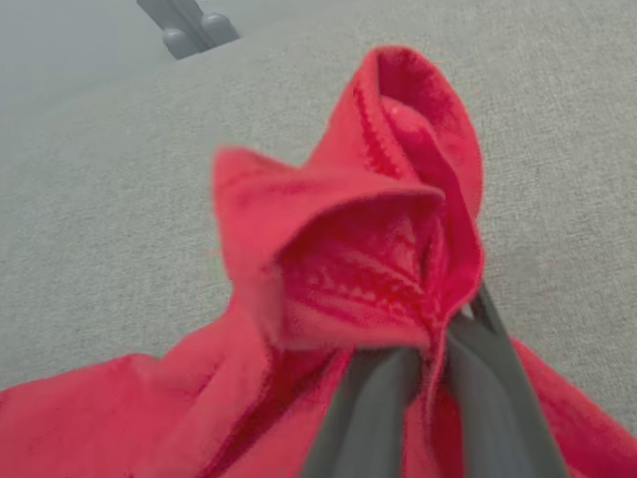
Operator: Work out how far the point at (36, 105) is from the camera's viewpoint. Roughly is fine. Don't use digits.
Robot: eight hundred eighty millimetres
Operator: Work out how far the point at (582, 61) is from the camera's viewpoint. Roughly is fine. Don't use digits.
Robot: two hundred forty-three millimetres
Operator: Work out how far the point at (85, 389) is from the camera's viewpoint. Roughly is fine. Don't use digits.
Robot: two hundred fifty-four millimetres
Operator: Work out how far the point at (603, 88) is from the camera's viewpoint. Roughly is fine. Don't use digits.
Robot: two hundred twenty-nine millimetres
